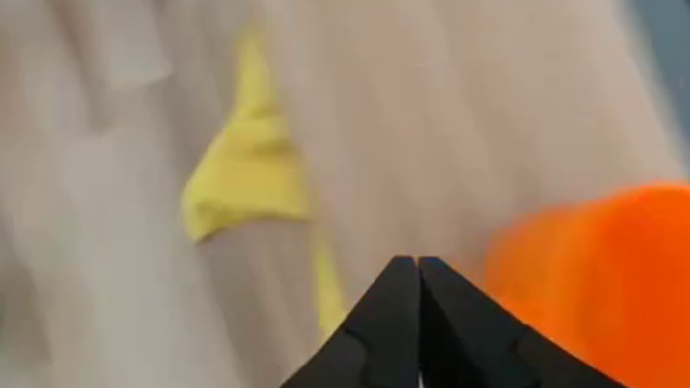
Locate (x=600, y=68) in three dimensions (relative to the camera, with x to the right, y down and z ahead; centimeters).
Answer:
(13.9, -6.8, 29.7)

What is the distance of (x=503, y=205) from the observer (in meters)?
0.28

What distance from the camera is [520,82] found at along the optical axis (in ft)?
0.95

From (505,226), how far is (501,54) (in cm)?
9.0

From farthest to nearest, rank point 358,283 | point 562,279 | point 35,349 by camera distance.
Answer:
point 35,349 → point 358,283 → point 562,279

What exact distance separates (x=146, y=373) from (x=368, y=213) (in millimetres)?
214

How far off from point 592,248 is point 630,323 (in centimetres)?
3.2

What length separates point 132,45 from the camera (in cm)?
41.0

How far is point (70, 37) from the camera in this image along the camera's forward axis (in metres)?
0.41

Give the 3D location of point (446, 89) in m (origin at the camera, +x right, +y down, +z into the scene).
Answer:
(0.052, -0.053, 0.283)

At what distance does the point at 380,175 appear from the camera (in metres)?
0.27

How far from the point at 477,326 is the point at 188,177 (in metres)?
0.35

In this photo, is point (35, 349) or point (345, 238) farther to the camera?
point (35, 349)

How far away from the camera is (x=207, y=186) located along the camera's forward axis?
1.204 feet

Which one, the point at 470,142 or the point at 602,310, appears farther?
the point at 470,142

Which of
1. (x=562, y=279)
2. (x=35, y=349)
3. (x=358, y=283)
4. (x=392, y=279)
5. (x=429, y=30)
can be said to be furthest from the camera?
(x=35, y=349)

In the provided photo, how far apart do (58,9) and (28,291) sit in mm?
199

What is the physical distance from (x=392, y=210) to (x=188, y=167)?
19.1cm

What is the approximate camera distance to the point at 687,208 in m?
0.19

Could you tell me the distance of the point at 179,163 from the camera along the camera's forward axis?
403 mm

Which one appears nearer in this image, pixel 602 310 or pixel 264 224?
pixel 602 310

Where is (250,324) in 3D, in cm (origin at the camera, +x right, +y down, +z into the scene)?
(-6.5, 9.0, 39.5)

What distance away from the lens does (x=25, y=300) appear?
380 mm
